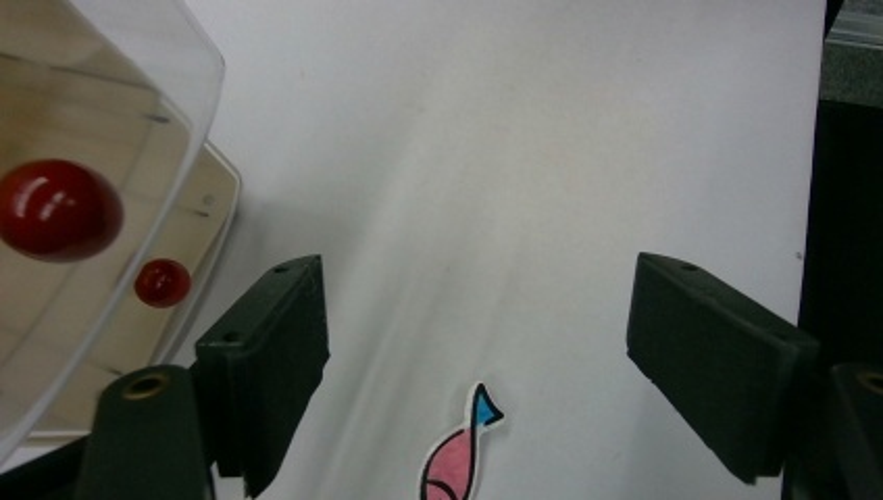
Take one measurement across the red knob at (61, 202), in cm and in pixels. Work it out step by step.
True span ≈ 1.6 cm
Edges: (61, 161), (61, 261)
Span in the image = 261 − 161 = 100 px
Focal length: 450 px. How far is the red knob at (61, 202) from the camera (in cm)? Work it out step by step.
Depth = focal length × true span / span in the image = 450 × 1.6 / 100 = 7.2 cm
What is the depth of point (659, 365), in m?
0.091
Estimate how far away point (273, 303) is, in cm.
7.6
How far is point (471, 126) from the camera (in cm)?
23.5
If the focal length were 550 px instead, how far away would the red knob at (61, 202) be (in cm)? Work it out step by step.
Depth = focal length × true span / span in the image = 550 × 1.6 / 100 = 8.8 cm
